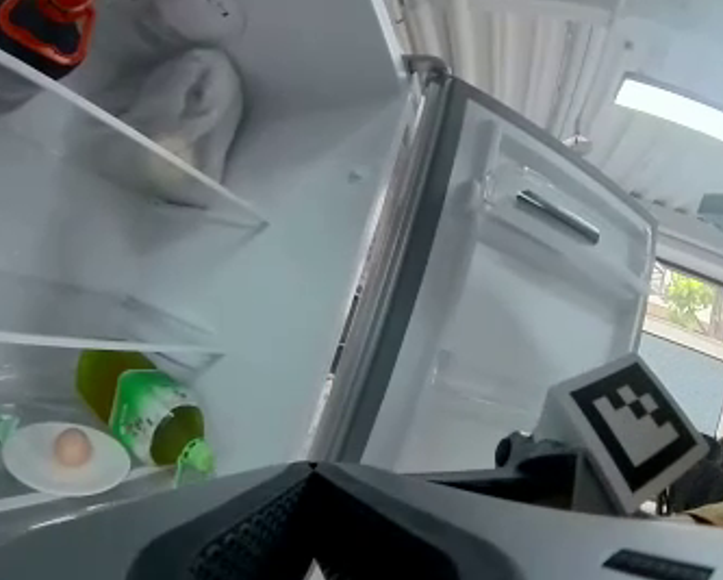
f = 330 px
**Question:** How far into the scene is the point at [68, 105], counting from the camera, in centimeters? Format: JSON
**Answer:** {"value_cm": 18.3}

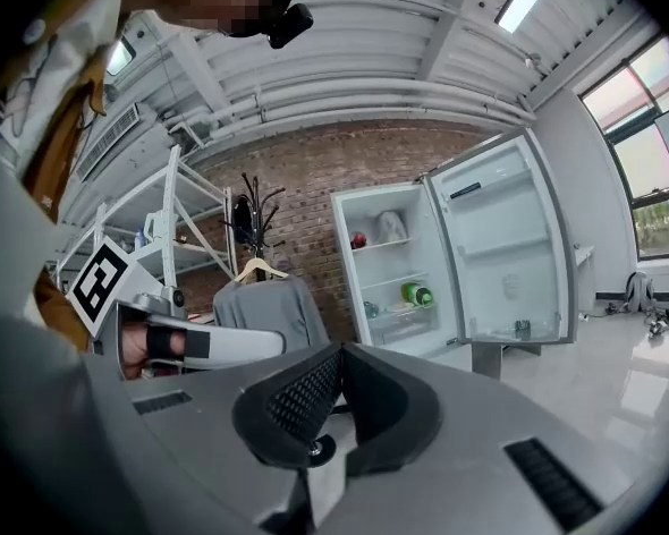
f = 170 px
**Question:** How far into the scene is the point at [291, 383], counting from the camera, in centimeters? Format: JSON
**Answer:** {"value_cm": 6.2}

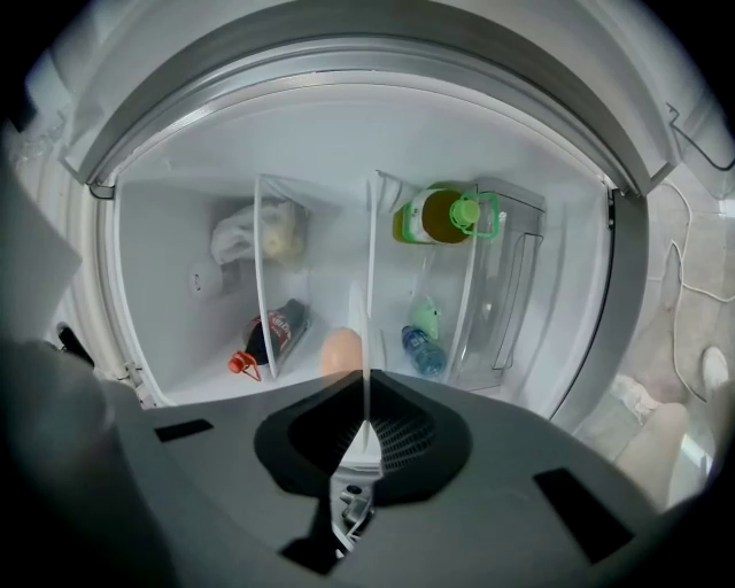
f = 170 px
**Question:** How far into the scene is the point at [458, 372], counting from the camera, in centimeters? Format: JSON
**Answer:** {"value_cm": 30.6}

